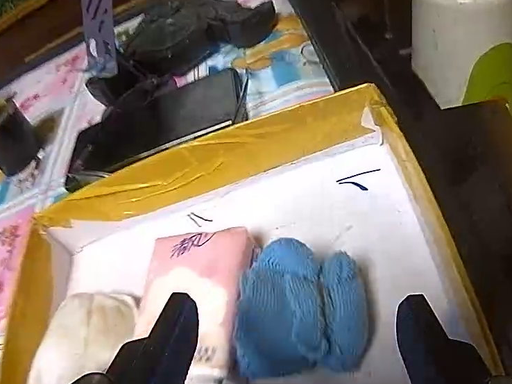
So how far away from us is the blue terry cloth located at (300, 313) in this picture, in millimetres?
157 millimetres.
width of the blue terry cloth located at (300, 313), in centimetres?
5.2 centimetres.
